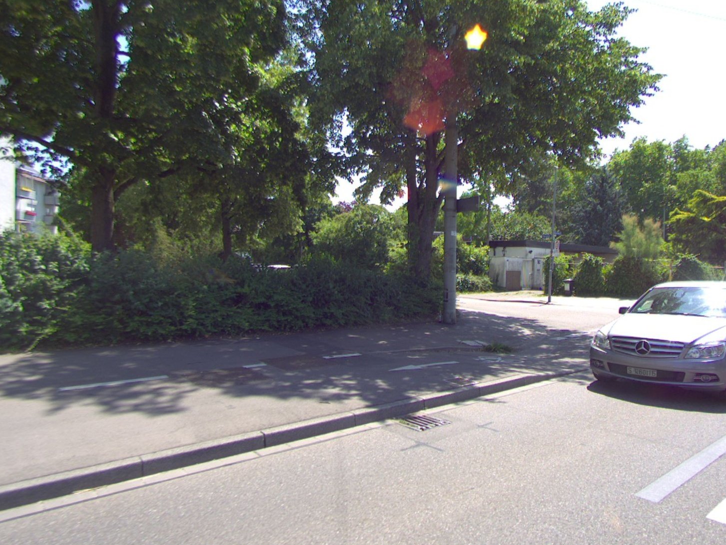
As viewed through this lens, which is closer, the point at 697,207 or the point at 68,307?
the point at 68,307

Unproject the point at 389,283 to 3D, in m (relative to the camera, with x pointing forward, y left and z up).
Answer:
(12.10, -0.65, -0.26)

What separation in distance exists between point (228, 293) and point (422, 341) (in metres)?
3.87

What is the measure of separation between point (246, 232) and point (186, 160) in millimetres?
13801

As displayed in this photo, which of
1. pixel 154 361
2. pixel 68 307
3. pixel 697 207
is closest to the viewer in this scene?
pixel 154 361

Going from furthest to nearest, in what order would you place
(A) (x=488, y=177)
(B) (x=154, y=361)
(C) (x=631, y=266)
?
(C) (x=631, y=266)
(A) (x=488, y=177)
(B) (x=154, y=361)

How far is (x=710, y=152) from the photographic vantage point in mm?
72760

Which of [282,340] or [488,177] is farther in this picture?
[488,177]

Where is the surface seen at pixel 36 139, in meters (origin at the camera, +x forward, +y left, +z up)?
(12.12, 7.80, 3.05)

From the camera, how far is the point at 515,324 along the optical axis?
14.0m

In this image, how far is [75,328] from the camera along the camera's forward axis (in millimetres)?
8037

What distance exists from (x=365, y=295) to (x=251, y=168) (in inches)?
273

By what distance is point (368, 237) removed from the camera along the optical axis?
3949 centimetres

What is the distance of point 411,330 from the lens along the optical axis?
11117 mm

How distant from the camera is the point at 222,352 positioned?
7.90 metres

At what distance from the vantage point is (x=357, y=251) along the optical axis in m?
39.4

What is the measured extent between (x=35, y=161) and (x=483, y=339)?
11.6 meters

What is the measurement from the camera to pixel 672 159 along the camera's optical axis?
75974 millimetres

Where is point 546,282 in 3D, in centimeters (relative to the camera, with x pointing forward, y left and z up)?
(2966, -1112, -58)

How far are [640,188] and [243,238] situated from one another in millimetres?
67009

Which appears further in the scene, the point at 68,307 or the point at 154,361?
the point at 68,307

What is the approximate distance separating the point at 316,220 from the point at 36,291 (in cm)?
3973

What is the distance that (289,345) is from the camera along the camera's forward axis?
8623 mm
